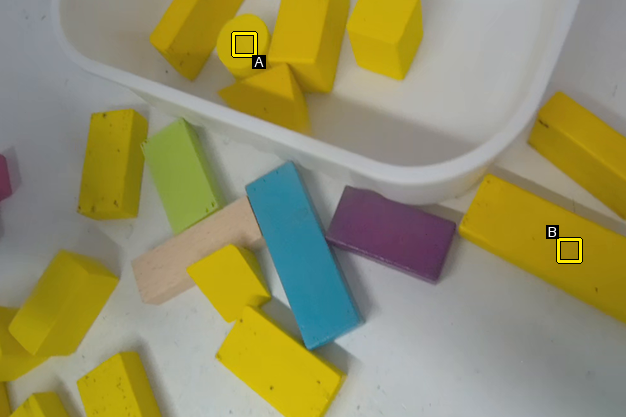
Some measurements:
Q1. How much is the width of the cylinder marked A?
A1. 3.0 centimeters.

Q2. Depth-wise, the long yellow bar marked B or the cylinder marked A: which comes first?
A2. The long yellow bar.

